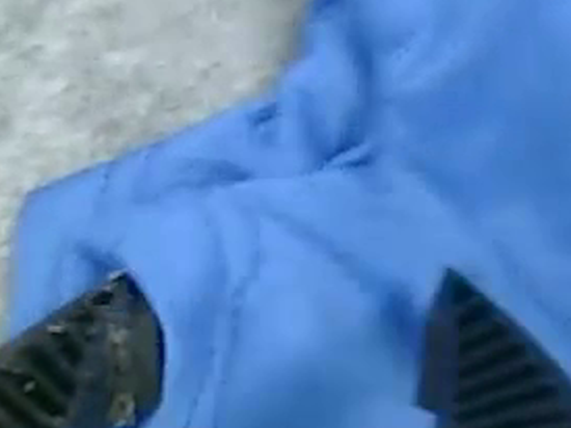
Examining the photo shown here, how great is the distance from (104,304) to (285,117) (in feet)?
0.113

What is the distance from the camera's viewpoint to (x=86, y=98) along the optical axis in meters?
0.129

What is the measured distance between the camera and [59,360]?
0.360 ft

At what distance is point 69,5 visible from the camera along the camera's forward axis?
4.85 inches

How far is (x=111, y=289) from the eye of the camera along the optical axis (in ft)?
0.404

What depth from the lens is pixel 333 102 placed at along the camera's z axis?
0.413ft

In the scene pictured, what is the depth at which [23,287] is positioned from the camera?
13.2 cm

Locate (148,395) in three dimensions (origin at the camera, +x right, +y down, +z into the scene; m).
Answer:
(-0.018, 0.024, 0.126)

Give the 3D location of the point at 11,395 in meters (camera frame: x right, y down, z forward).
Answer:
(-0.030, 0.020, 0.103)

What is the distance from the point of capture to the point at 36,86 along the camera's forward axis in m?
0.127

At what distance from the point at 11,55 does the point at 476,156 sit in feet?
0.211

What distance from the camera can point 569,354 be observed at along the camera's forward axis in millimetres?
141

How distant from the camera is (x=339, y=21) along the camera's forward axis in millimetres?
124

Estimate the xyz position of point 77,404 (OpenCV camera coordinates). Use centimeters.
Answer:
(-2.3, 2.1, 10.4)

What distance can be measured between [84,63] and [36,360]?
0.137ft
